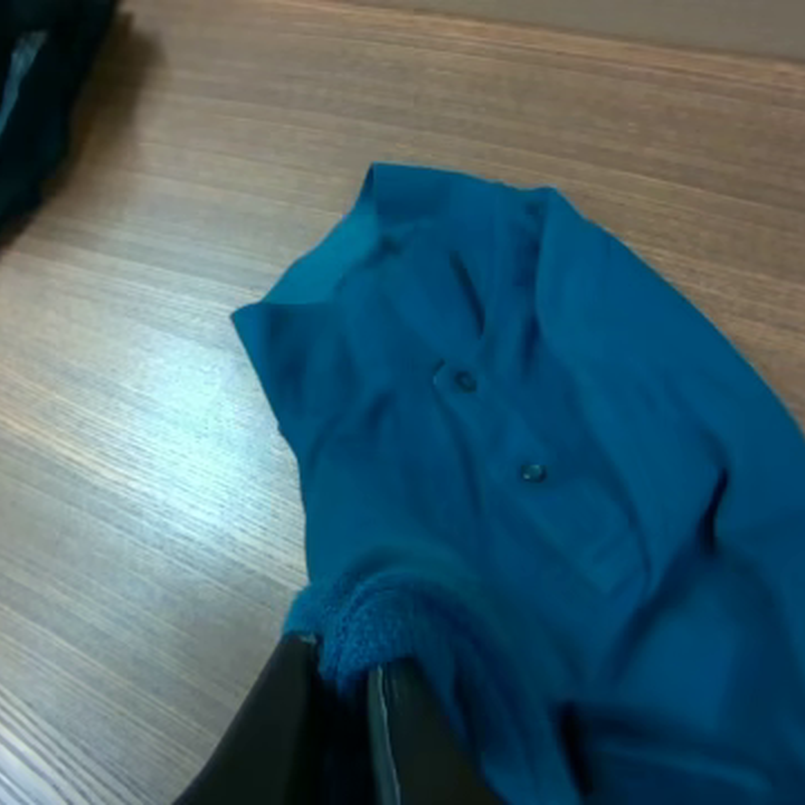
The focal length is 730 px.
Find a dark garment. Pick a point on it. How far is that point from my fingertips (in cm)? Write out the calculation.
Where the fingertips would meet: at (333, 667), depth ≈ 9.5 cm
Dark garment: at (1, 197), depth ≈ 51.4 cm
Ahead = object depth - fingertip depth = 51.4 - 9.5 = 41.9 cm
Right of the fingertips ≈ -23.7 cm
Down from the fingertips ≈ -17.9 cm
Total distance = √(ahead² + right² + down²) = √(41.9² + (-23.7)² + (-17.9)²) = 51.4 cm
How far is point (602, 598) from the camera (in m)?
0.309
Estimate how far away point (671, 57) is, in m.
0.432
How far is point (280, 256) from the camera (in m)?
0.454
